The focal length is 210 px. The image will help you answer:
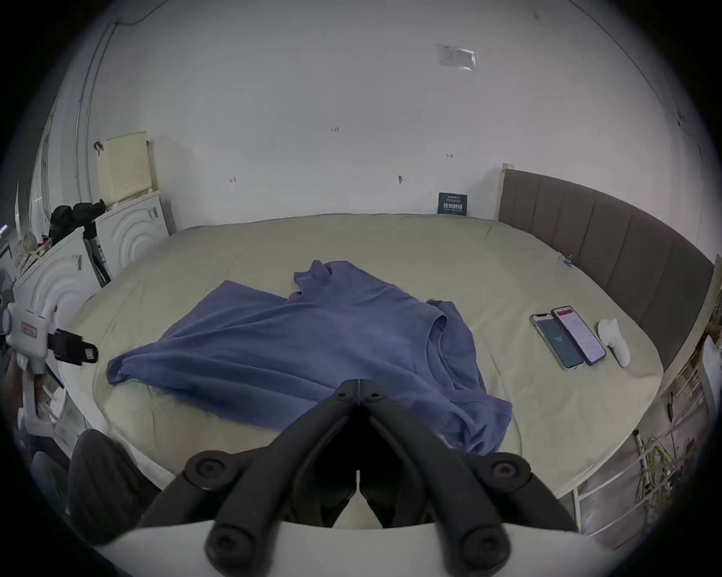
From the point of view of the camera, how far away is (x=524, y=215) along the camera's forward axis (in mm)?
769

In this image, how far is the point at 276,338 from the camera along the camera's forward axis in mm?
306

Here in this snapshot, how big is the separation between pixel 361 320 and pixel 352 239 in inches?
17.17

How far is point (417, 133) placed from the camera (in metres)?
0.898

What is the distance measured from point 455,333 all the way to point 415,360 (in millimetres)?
85

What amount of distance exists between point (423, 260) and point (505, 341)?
0.313m

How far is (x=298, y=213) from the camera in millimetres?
1147

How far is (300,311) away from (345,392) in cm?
28.6

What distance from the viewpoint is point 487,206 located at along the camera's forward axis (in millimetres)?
1080

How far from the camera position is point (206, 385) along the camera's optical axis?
0.222 meters

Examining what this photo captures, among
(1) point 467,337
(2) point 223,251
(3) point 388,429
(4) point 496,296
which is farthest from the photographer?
(2) point 223,251

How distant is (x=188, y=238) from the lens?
911mm

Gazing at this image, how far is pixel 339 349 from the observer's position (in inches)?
11.43

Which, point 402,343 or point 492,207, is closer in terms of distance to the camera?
point 402,343

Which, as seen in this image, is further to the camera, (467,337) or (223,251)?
(223,251)

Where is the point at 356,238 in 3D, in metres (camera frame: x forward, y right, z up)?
(0.730, -0.016, 0.175)

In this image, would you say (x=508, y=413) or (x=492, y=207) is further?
(x=492, y=207)

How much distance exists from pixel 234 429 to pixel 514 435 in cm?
35.8

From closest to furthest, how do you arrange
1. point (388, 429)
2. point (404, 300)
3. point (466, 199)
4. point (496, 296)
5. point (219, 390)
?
1. point (388, 429)
2. point (219, 390)
3. point (404, 300)
4. point (496, 296)
5. point (466, 199)

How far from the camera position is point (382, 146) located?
3.109ft

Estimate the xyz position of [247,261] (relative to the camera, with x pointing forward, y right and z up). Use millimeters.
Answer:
(599, -352, 85)

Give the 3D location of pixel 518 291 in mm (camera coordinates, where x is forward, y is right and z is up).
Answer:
(425, 381, -7)

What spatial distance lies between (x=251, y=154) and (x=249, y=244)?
0.666 meters
